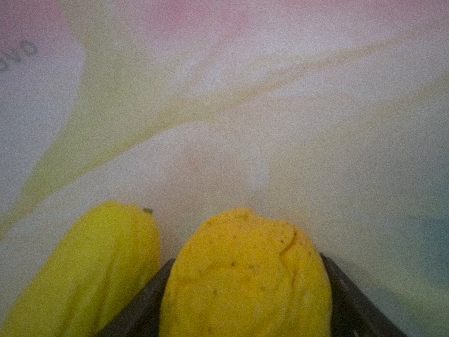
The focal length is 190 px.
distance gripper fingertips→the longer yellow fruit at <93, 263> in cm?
7.0 centimeters
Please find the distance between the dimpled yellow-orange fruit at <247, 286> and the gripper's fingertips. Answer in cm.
2.6 centimeters
